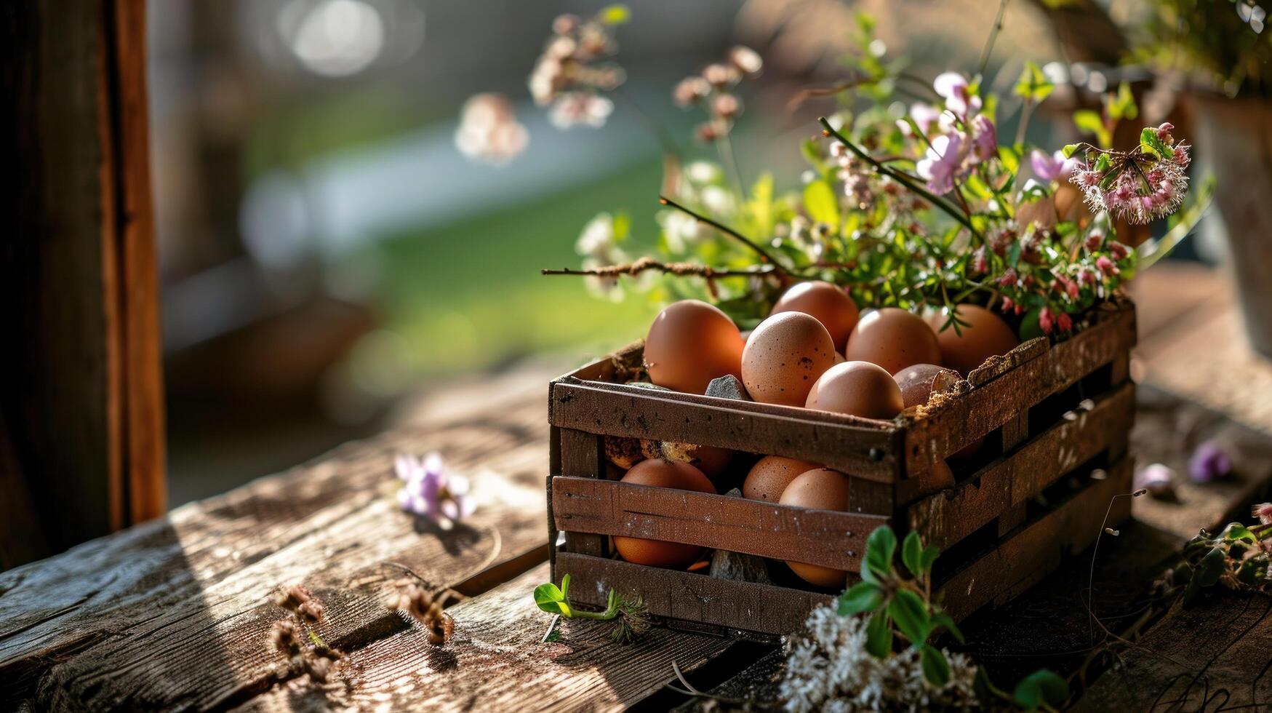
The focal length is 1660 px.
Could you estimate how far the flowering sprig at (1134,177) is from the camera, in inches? Roughly 31.2in.
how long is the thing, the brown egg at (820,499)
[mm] Roughly 56mm.
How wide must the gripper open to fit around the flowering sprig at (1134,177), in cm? Roughly 5.5cm.
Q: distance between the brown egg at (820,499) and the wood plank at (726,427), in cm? Roughly 5.6cm.
